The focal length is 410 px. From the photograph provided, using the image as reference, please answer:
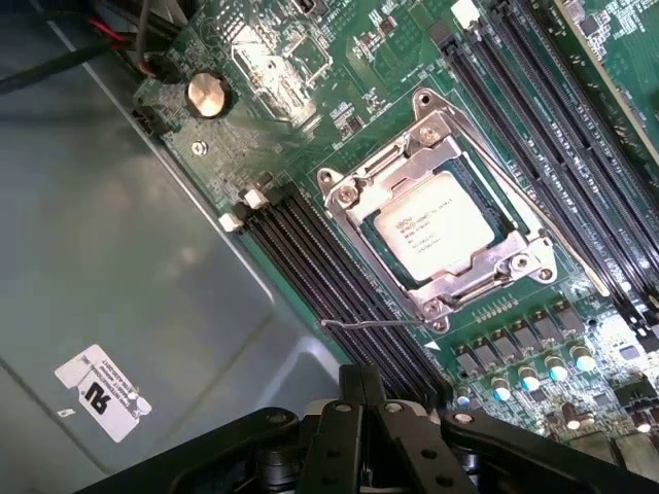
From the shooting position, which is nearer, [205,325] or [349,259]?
[205,325]

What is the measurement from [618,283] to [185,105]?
21.7 cm

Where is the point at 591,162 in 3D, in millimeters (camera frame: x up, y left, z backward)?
(36, -104, -159)

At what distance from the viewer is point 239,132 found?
0.20 m

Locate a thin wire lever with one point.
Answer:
[375,324]

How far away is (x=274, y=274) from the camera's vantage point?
0.748ft

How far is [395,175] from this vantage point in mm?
180

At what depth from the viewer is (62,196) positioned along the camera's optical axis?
0.521 ft

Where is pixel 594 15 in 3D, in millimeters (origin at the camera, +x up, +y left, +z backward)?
(86, -96, -145)

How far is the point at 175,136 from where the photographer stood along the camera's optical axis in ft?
0.71

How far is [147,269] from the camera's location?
0.17 metres

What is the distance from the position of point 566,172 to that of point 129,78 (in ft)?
0.74

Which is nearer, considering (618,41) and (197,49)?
(618,41)

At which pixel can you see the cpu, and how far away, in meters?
(432,223), 0.183 meters

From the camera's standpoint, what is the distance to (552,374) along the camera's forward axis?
0.19 metres

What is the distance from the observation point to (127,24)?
211mm

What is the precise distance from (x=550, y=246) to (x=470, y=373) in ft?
0.26

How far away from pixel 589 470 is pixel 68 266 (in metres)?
0.16

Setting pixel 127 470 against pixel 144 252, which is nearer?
pixel 127 470

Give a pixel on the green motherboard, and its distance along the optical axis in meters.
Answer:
(340, 73), 0.179 meters
